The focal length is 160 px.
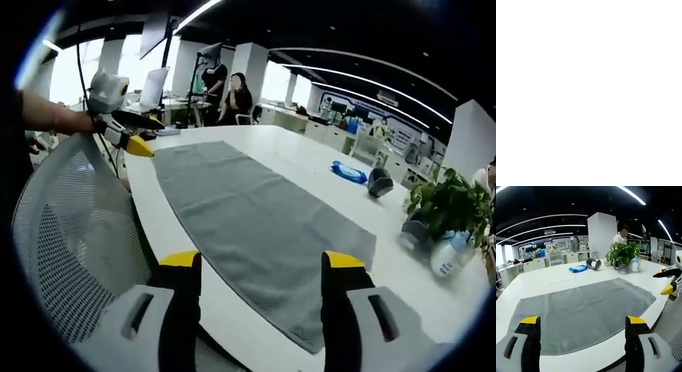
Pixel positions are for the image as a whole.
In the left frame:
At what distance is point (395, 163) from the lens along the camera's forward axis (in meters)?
1.904

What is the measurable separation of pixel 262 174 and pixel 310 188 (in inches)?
6.25

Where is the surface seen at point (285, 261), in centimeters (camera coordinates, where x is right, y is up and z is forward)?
(4.9, -13.8, 25.3)

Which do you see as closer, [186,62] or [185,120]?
[185,120]

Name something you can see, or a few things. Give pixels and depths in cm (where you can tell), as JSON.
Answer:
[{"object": "mesh office chair", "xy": [74, 240]}, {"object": "table", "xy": [301, 159], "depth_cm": 72.6}, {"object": "towel", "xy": [256, 224], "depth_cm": 31.9}]

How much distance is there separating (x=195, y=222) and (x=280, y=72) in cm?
651.6

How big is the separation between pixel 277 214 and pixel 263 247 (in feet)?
0.336

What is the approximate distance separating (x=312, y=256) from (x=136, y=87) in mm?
4816

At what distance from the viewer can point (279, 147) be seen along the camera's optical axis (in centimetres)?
80.4

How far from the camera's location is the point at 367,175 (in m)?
0.754

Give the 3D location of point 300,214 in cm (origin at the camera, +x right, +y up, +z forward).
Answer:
(10.5, -8.0, 37.4)

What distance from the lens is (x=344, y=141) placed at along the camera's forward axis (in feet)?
8.045

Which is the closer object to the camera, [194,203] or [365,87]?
[194,203]

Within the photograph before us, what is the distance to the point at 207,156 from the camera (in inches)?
21.82

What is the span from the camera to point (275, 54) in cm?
447.3

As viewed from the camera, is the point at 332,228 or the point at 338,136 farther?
the point at 338,136

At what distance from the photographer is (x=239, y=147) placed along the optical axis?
70.4 centimetres

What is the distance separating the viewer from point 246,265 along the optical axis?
234mm
